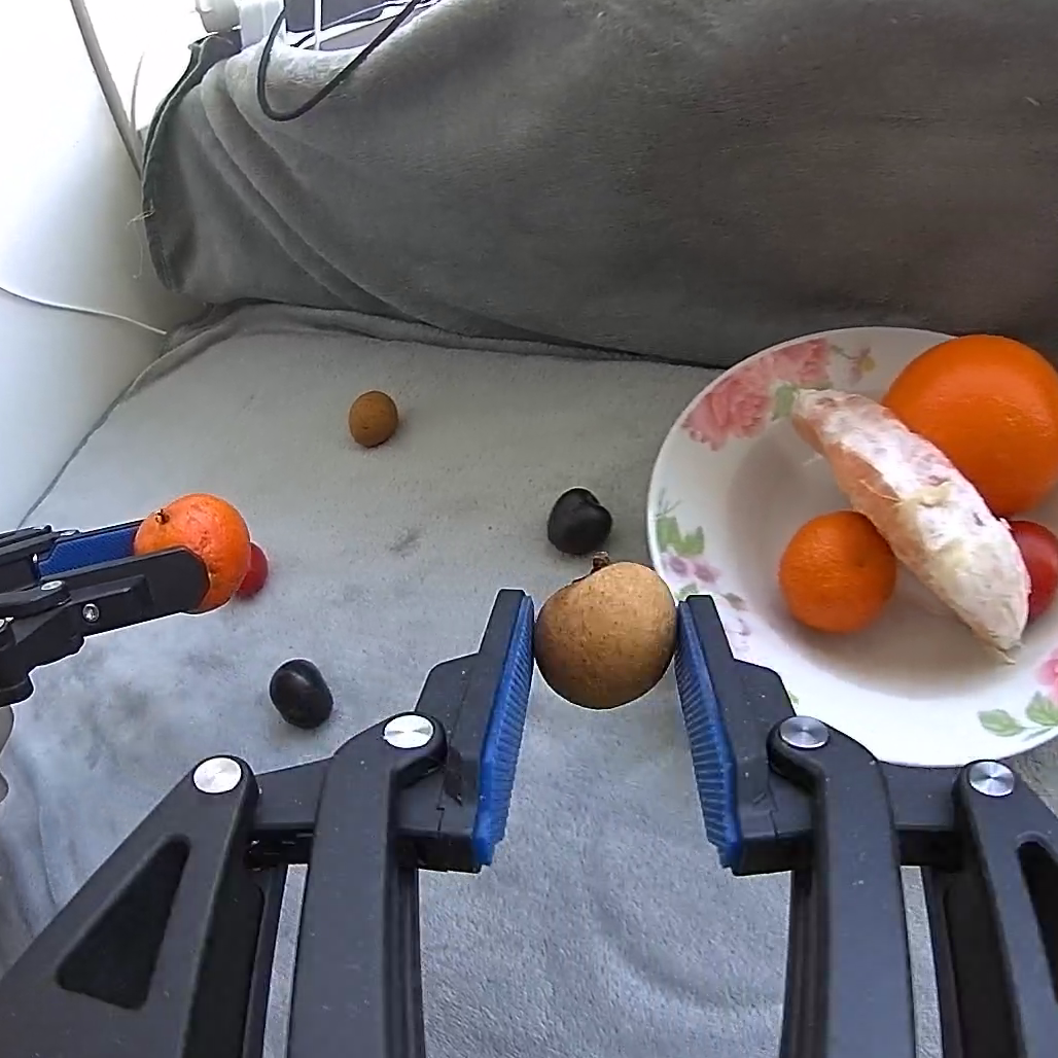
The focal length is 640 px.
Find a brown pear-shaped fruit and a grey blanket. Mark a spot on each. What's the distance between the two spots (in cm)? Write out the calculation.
Brown pear-shaped fruit: at (606, 626), depth: about 10.8 cm
Grey blanket: at (601, 974), depth: about 12.7 cm
Difference across the image: about 10.8 cm
Depth difference = 12.7 - 10.8 = 1.9 cm
Distance = sqrt(difference across the image^2 + depth difference^2) = sqrt(10.8^2 + 1.9^2) = 11.0 cm
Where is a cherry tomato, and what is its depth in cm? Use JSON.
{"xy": [1042, 551], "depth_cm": 15.7}
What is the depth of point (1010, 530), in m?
0.15
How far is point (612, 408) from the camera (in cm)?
28.7
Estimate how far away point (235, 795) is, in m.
0.06
